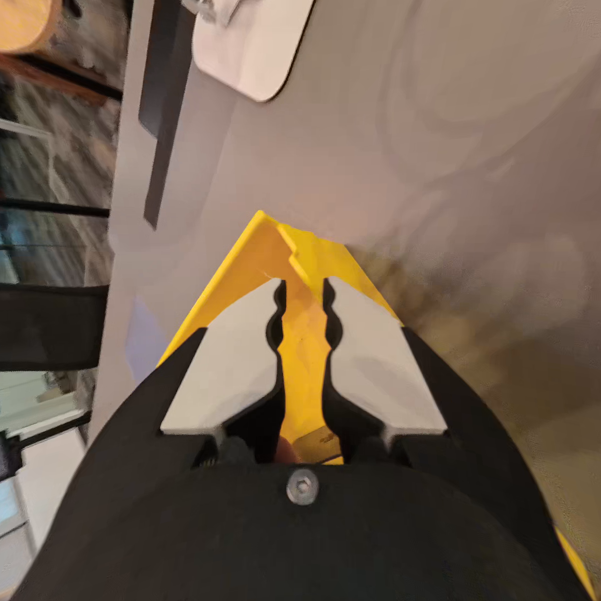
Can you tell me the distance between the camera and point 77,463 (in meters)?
3.858

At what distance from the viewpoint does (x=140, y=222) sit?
478 millimetres

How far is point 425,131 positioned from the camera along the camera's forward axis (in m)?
0.185

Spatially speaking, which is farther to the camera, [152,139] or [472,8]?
[152,139]

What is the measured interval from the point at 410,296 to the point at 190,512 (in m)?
0.197

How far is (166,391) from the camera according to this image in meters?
0.071

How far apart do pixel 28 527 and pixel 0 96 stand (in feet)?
19.568

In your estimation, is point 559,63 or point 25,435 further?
point 25,435

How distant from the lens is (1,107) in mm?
4084

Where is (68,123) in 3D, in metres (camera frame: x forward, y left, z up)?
(2.655, 2.255, 1.732)

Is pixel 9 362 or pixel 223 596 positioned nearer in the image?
pixel 223 596

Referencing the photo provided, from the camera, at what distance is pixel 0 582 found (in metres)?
2.890

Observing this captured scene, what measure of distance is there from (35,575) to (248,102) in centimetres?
35.0

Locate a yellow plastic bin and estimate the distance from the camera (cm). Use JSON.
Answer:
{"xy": [263, 259], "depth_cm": 17.9}

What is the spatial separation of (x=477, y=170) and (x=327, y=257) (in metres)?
0.111

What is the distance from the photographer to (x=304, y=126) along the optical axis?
9.66 inches

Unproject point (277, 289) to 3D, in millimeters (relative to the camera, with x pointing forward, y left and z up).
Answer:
(115, 9, 5)

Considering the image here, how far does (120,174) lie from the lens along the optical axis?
0.502m
